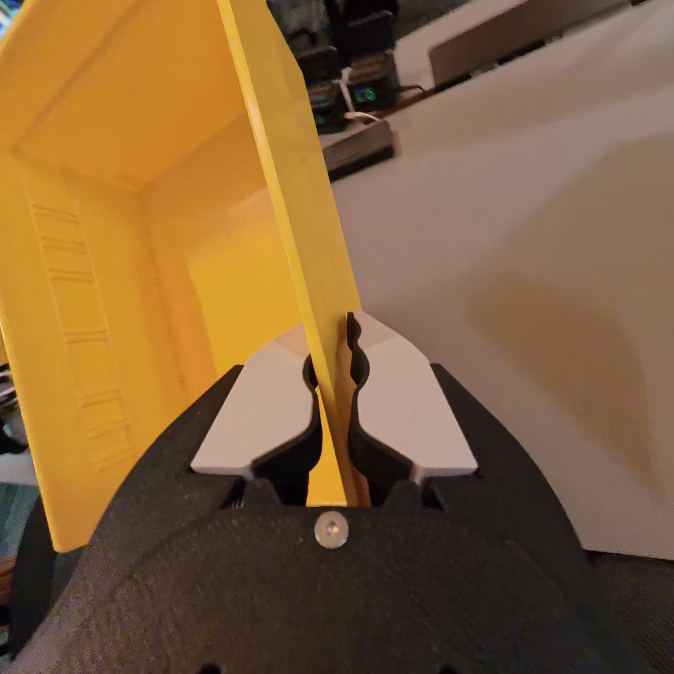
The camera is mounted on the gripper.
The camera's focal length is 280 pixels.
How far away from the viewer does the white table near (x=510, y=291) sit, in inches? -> 12.0 inches.
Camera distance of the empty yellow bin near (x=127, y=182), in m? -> 0.237 meters.
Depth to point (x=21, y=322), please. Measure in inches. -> 7.0 inches.
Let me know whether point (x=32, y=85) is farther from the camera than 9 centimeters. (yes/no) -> Yes.
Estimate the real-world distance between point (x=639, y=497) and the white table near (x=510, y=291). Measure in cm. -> 19.9 centimeters.
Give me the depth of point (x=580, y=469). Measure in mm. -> 239 millimeters.
